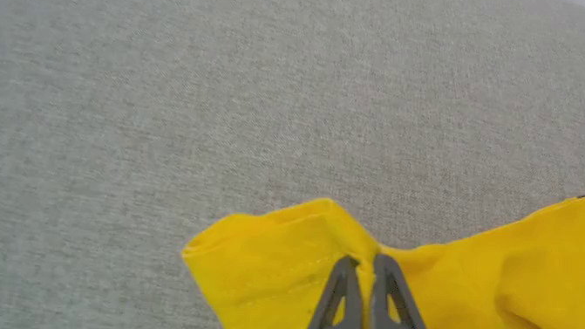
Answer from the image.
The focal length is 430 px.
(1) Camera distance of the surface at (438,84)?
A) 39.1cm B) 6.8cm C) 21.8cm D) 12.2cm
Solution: C)
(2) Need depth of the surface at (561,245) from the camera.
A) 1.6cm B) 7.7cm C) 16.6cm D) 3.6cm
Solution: C)
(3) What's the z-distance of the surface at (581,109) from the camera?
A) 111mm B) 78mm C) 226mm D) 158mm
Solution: C)
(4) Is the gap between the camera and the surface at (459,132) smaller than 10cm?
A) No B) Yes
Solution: A)
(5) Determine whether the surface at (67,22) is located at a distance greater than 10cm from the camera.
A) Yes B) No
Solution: A)
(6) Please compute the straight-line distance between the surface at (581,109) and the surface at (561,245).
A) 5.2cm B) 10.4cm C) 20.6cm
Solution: B)
